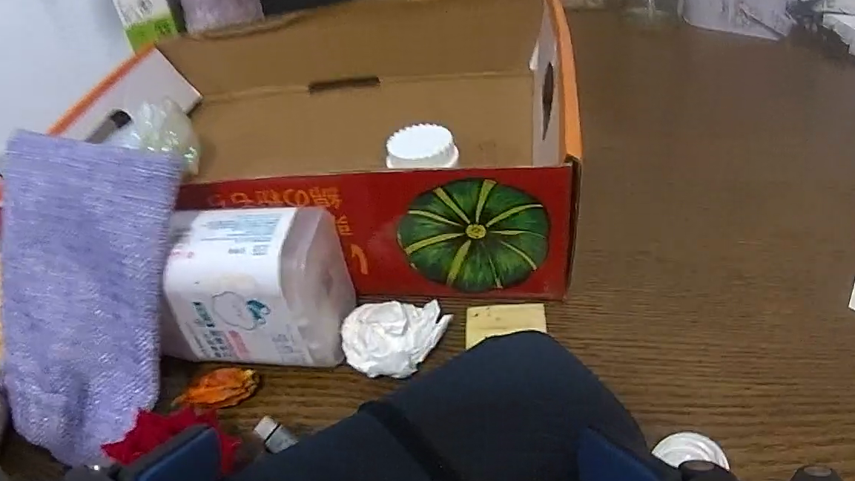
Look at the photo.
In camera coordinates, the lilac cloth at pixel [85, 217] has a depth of 19.0 cm.
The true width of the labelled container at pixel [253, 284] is 7.6 cm.
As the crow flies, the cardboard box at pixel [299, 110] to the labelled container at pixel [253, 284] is 25.4 cm.
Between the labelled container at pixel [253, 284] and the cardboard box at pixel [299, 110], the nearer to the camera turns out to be the labelled container.
